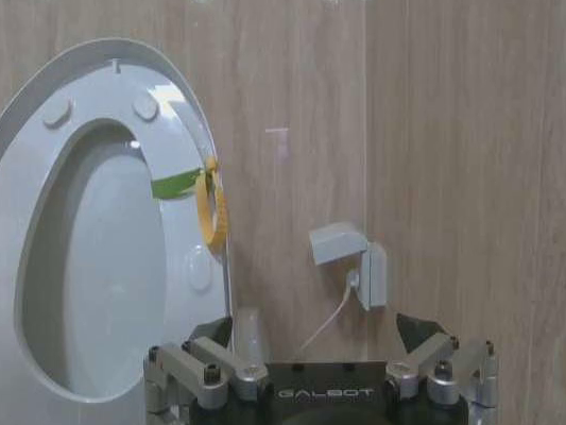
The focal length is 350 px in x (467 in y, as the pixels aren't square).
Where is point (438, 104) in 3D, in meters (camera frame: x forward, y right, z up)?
(0.489, 0.228, 0.118)

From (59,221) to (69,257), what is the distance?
43mm

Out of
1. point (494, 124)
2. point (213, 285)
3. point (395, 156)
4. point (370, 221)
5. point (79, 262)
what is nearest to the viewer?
point (494, 124)

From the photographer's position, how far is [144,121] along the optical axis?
0.51m

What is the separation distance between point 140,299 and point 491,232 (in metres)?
0.49

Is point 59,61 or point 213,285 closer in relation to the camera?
point 213,285

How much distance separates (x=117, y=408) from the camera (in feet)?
1.57

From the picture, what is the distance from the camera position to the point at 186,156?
497 mm

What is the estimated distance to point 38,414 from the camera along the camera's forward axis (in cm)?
48.5

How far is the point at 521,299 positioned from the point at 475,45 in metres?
0.23

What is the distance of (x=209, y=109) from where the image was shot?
788 millimetres

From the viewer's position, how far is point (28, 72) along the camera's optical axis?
2.562 feet

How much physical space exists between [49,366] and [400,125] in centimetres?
63.6

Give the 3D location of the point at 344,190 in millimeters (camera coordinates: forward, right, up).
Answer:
(778, 144, 37)

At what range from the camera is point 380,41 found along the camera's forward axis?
2.379ft

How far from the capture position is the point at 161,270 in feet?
1.77

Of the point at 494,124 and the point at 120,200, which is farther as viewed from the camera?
the point at 120,200

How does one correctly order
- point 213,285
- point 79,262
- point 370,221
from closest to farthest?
point 213,285, point 79,262, point 370,221

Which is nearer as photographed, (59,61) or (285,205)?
(59,61)

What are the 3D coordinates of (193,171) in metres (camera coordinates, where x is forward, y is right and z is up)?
(0.488, -0.122, 0.043)

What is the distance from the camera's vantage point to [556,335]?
0.27 metres

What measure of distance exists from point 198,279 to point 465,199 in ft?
1.17

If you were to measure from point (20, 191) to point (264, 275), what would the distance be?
45.3 cm
